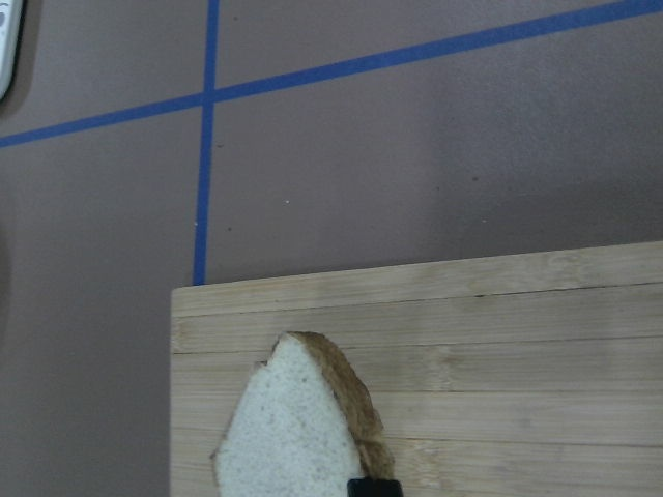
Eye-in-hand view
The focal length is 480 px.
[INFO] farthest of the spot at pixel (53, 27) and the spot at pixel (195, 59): the spot at pixel (53, 27)
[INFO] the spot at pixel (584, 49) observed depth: 253 millimeters
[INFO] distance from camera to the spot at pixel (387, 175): 285 millimeters
